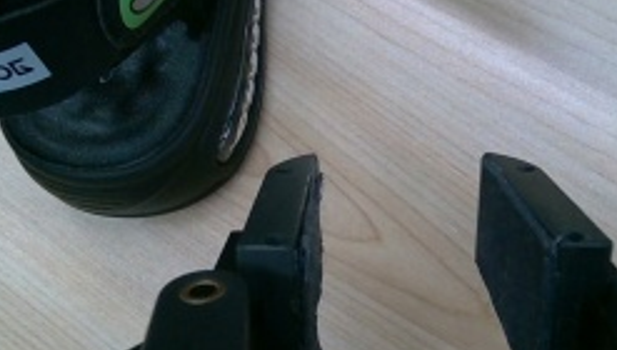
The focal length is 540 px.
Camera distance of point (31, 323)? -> Approximately 17.7 centimeters
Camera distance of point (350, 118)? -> Approximately 17.1 centimeters
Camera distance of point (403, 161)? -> Approximately 16.7 centimeters
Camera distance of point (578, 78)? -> Approximately 16.2 centimeters
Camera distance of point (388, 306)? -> Approximately 16.2 centimeters
